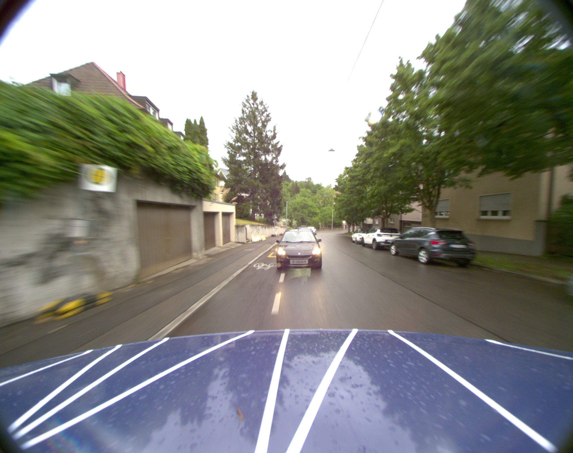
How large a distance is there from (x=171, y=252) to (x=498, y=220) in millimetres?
17413

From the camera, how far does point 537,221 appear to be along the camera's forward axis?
986cm

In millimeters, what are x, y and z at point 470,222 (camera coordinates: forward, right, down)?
(13688, 12473, -428)

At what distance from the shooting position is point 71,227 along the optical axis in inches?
138

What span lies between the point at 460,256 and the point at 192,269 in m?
10.1

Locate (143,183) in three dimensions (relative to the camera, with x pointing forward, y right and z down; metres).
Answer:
(5.76, -4.14, -1.30)

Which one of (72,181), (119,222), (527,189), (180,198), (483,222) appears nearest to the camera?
(72,181)

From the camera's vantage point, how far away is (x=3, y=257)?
116 inches

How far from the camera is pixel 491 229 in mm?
12256

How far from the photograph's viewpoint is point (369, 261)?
30.6 feet

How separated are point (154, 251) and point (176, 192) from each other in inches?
82.7

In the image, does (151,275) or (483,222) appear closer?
(151,275)

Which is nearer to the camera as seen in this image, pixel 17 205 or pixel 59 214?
pixel 17 205

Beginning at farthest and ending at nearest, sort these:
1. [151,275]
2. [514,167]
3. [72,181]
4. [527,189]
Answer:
[527,189], [514,167], [151,275], [72,181]

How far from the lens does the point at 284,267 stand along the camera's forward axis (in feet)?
24.3

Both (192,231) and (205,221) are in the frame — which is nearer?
(192,231)

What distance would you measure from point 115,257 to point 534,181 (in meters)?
17.4

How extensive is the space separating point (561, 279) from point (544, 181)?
21.1 ft

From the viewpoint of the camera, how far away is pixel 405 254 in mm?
9680

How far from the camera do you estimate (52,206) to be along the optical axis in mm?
3567

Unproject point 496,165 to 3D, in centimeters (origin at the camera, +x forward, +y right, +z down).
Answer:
(764, 792, -240)

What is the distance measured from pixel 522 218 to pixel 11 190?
1791cm

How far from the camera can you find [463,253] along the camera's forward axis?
24.4 ft
